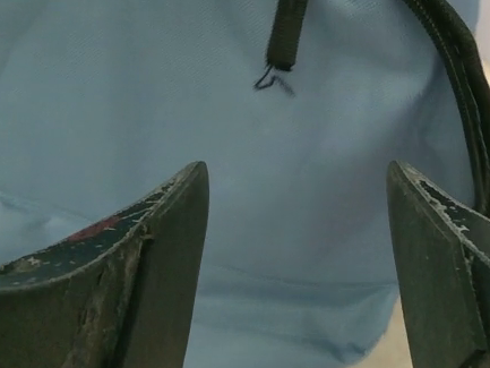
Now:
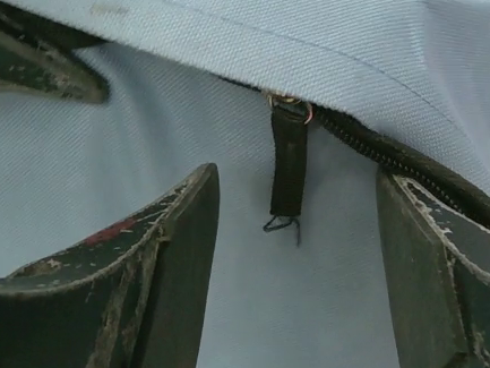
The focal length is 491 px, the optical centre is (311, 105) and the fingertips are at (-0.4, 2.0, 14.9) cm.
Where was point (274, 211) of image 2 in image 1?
[269, 61]
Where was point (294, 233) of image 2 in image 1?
[285, 89]
